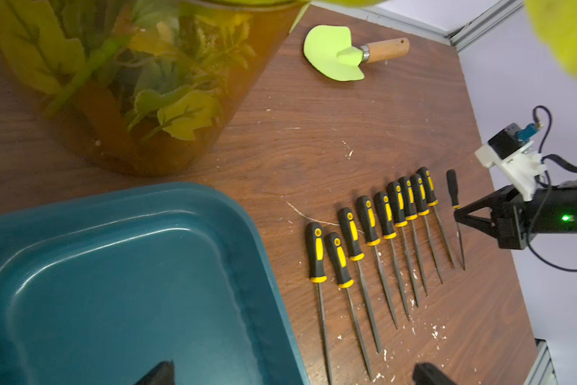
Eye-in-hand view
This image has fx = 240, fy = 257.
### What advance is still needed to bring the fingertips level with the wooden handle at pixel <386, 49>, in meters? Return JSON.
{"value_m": 0.383}

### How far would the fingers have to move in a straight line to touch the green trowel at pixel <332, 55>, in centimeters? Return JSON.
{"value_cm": 37.7}

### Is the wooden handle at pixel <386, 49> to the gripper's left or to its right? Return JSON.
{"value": "right"}

